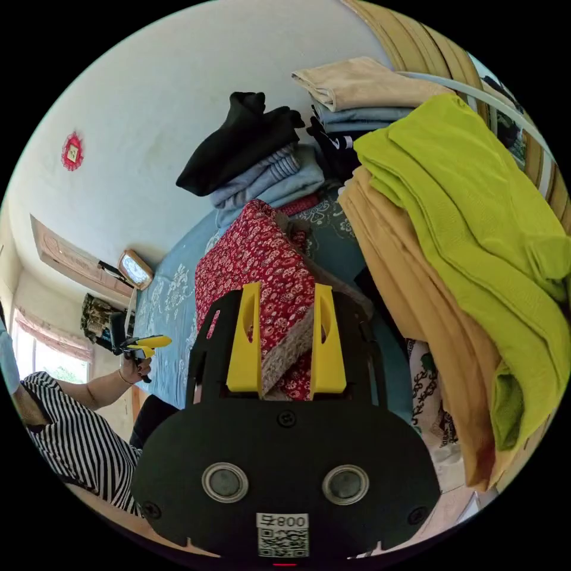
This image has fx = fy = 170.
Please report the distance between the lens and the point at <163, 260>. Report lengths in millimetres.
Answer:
~961mm
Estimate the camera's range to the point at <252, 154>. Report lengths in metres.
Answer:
~0.272m
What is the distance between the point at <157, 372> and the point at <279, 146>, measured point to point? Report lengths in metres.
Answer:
~0.862m
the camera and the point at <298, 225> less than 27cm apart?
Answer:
no
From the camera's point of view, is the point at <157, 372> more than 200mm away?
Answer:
yes
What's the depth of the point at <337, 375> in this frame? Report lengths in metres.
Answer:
~0.063m
